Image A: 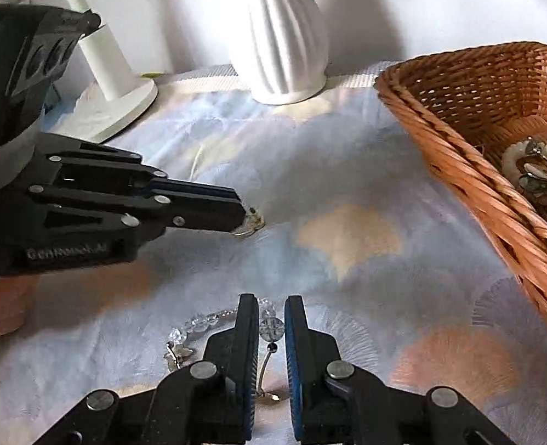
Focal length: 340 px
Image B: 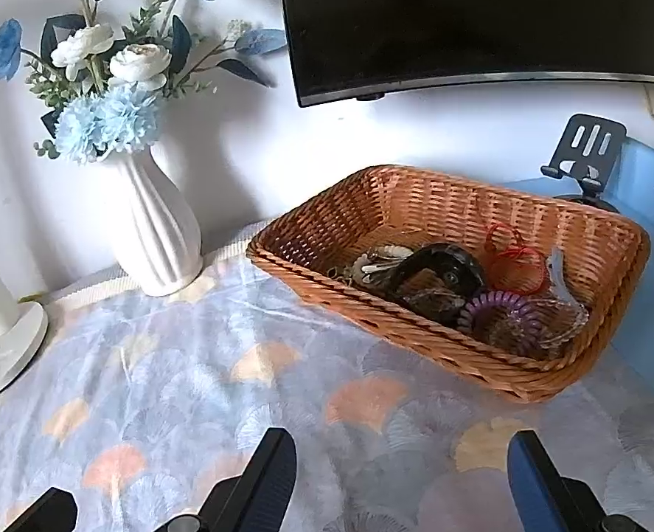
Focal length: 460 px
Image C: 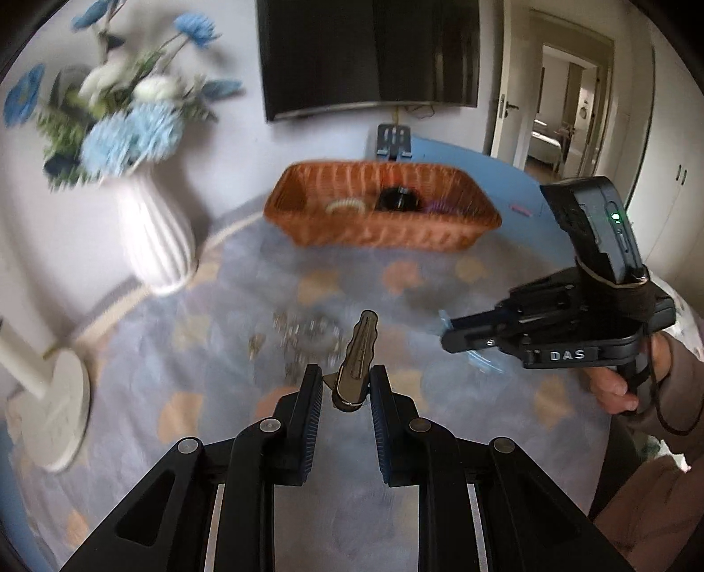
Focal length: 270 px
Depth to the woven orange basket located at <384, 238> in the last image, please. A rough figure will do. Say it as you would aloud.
thirty-four centimetres

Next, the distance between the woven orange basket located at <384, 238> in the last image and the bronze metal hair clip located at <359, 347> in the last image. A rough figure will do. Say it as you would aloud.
twenty-two centimetres

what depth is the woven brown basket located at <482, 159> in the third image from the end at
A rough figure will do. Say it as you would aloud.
twelve centimetres

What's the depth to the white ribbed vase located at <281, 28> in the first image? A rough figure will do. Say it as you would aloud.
twenty-four centimetres

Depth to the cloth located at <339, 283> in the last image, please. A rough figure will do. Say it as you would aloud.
thirty centimetres

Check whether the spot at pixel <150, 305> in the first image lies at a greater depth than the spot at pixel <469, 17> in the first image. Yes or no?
no

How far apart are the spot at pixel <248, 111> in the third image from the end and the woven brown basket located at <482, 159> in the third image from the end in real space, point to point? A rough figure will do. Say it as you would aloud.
twenty-four centimetres

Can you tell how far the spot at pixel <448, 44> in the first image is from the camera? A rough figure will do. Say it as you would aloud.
twenty-eight centimetres

